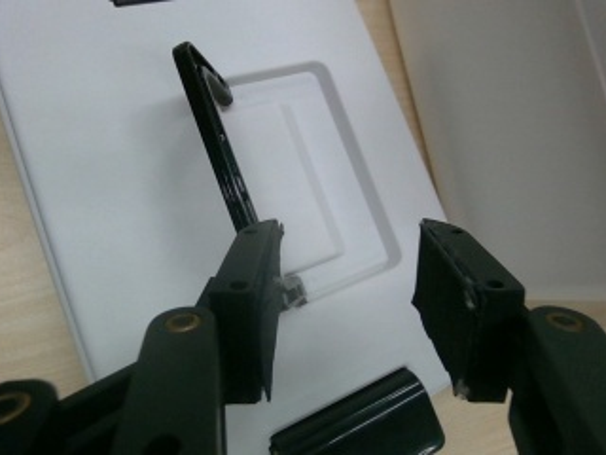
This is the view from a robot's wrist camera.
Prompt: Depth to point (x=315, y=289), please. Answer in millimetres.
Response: ~184 millimetres

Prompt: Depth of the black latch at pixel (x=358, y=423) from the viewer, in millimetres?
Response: ~167 millimetres

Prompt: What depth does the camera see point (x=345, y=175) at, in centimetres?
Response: ~20.2 centimetres

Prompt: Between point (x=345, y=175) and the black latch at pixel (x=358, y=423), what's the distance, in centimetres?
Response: ~11.1 centimetres

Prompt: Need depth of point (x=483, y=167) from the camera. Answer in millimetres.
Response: ~197 millimetres

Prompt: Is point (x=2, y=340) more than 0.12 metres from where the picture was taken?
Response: Yes

